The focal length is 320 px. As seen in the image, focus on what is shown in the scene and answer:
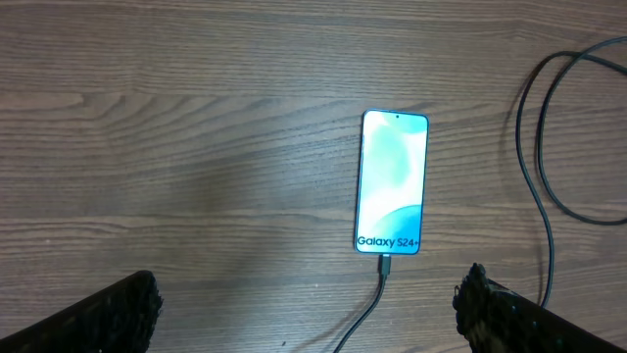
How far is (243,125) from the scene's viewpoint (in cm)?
33.7

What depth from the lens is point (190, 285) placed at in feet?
1.08

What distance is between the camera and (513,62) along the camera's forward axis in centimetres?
38.3

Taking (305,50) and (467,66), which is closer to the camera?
(305,50)

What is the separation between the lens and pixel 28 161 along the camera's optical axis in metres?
0.31

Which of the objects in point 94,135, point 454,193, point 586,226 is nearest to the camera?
point 94,135

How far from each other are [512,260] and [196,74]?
16.66 inches

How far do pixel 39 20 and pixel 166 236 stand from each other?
0.25 metres

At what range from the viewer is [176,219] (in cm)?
32.8

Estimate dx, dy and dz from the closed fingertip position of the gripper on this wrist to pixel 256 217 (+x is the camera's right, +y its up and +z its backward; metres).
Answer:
(-0.061, -0.009, -0.244)

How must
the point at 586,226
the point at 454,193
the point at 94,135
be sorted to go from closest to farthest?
the point at 94,135 < the point at 454,193 < the point at 586,226

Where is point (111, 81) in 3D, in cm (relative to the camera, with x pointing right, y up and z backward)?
(-20.5, 9.6, -31.9)

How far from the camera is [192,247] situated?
1.084ft

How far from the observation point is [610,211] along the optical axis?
404 millimetres

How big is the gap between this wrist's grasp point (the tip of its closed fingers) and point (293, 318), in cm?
27.8

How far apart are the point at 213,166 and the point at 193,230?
7.0cm

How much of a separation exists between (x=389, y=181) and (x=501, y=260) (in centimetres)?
17.4

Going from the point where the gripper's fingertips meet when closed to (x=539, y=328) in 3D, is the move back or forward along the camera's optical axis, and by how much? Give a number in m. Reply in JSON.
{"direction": "back", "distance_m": 0.030}

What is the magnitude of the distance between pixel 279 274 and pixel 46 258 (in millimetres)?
230

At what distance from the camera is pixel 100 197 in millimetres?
317

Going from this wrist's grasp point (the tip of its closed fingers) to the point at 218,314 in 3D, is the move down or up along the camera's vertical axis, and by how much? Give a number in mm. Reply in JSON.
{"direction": "down", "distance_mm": 111}

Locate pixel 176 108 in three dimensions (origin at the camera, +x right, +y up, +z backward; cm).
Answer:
(-14.2, 7.1, -32.8)

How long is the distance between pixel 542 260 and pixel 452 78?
0.819 feet

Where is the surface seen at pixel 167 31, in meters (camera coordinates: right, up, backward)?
(-0.152, 0.150, -0.326)

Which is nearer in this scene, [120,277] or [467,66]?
[120,277]

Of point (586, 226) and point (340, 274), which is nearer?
point (340, 274)

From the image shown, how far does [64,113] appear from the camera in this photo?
1.026 ft
